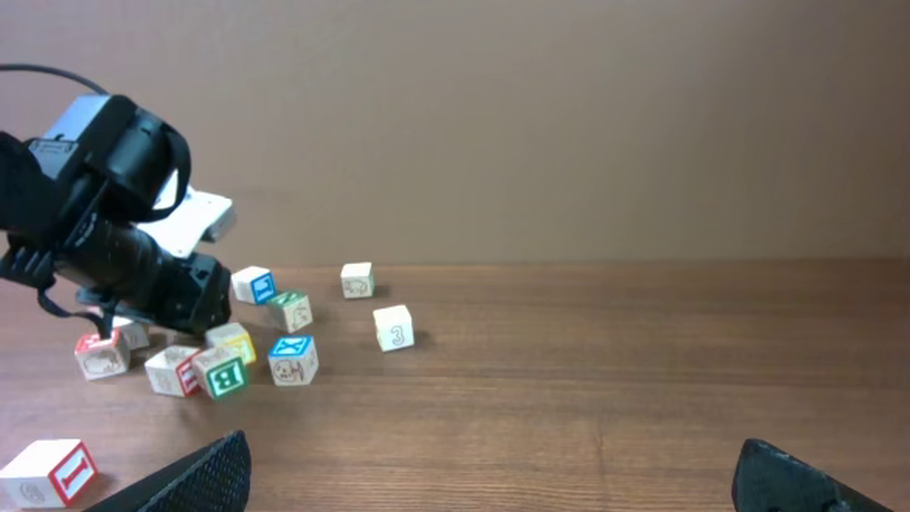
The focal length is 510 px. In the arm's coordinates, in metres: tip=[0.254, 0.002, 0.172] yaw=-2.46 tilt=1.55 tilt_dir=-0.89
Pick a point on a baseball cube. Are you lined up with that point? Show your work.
Baseball cube: at (50, 472)
Where the gripper would land if lowered straight down: below the picture
Offset right in the picture ≈ -0.268 m
Offset up in the picture ≈ 0.148 m
Picture right, in the arm's axes = (cos(yaw), sin(yaw)) = (cos(-2.46), sin(-2.46)) = (-0.777, -0.630)
Picture up, in the arm's axes = (-sin(yaw), cos(yaw)) = (0.630, -0.777)
Move = offset right × picture right + offset up × picture up = -0.268 × (-0.777, -0.630) + 0.148 × (0.630, -0.777) = (0.301, 0.054) m
Goal = tip + move = (0.254, 0.002) + (0.301, 0.054) = (0.555, 0.056) m
Distance to move = √(0.301² + 0.054²) = 0.306 m
Lined up (within 0.02 m)? 0.306 ≥ 0.02, so no
